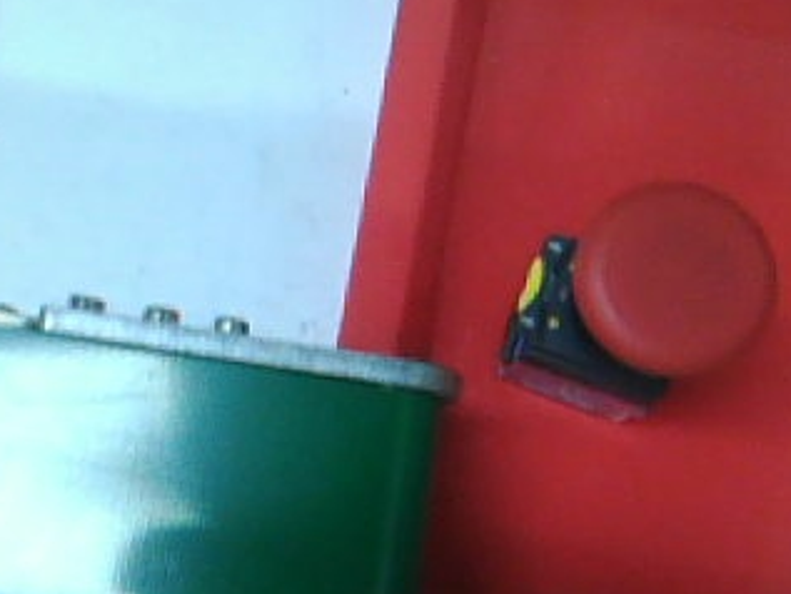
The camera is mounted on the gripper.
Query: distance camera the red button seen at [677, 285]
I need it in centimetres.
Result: About 23 centimetres
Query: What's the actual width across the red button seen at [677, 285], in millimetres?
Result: About 37 millimetres
